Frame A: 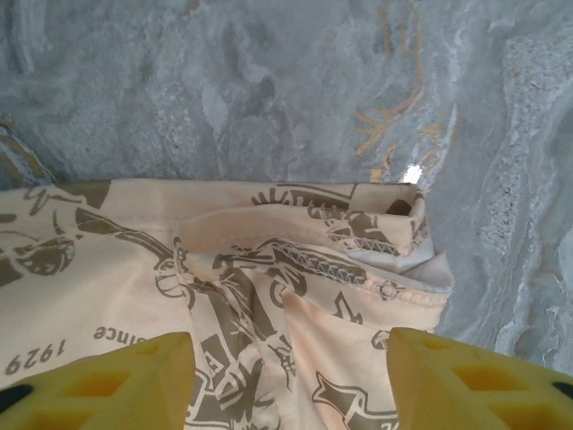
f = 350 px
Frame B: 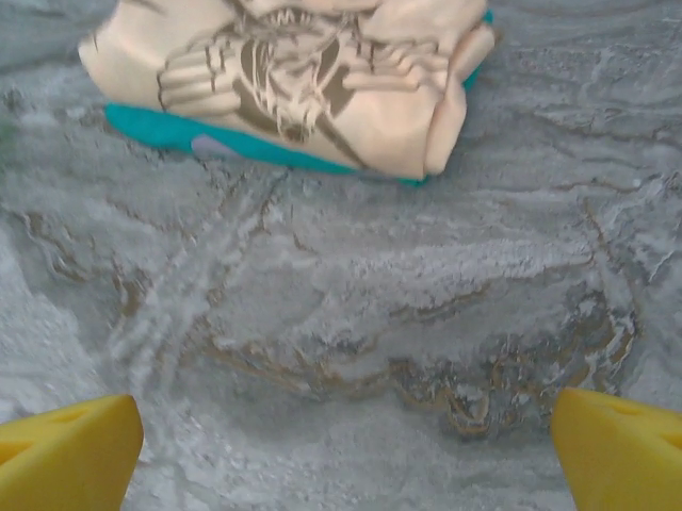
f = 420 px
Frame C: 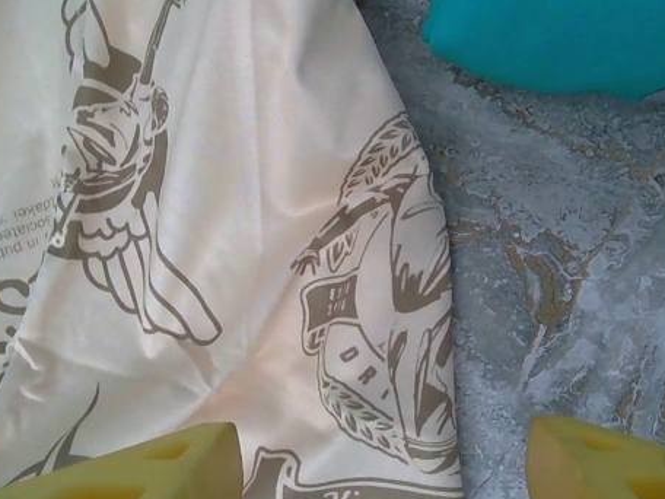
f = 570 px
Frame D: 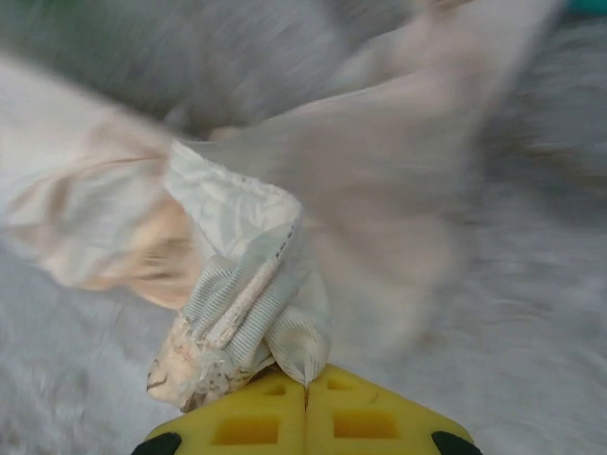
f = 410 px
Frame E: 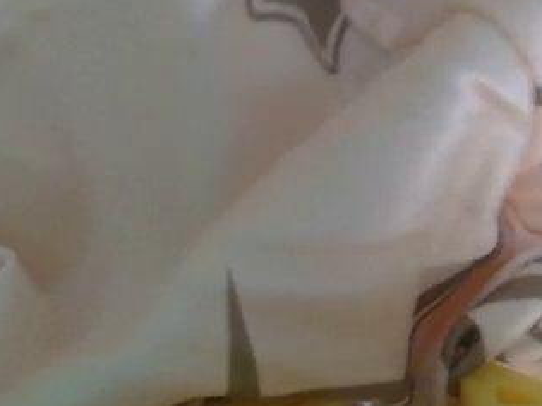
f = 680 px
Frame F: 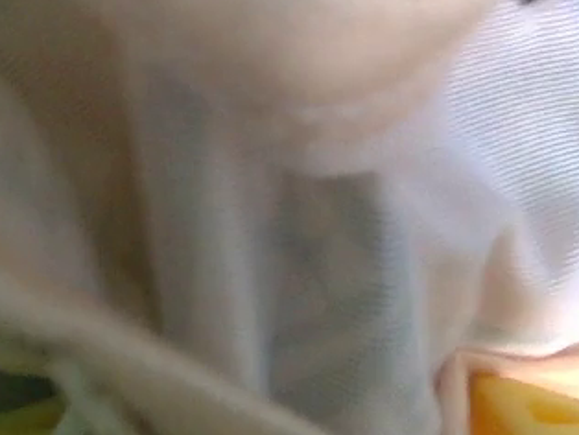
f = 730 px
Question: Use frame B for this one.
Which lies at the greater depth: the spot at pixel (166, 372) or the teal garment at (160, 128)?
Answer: The teal garment at (160, 128).

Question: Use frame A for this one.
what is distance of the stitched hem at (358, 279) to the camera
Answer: 127 mm.

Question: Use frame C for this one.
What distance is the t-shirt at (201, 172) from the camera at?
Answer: 198 mm.

